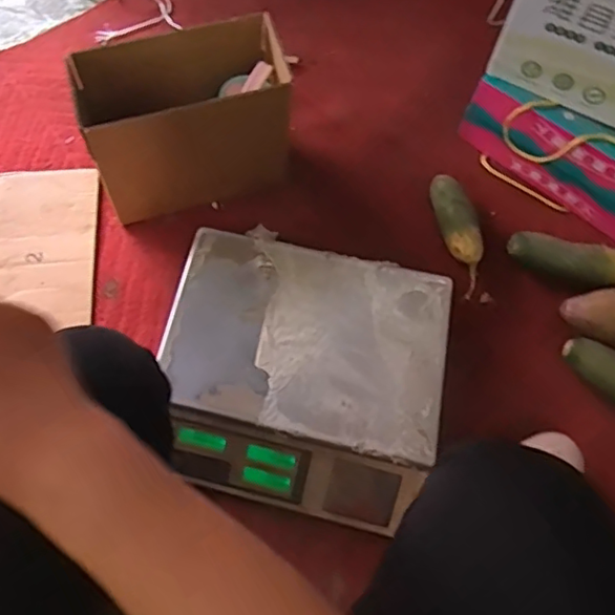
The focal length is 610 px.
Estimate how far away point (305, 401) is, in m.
0.707
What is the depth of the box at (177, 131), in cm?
87.3
